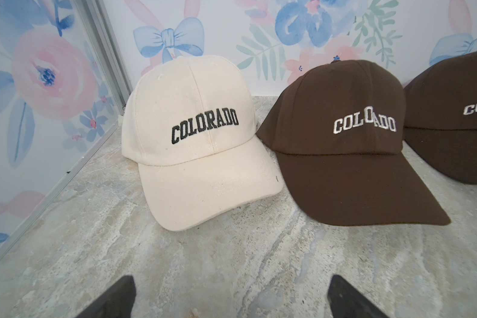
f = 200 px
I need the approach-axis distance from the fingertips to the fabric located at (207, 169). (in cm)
~13.7 centimeters

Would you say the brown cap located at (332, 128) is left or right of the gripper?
right

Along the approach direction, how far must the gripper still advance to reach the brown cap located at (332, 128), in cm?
~16.4 centimeters

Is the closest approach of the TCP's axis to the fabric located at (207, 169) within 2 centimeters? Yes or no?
no

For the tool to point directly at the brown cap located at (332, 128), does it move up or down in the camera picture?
up

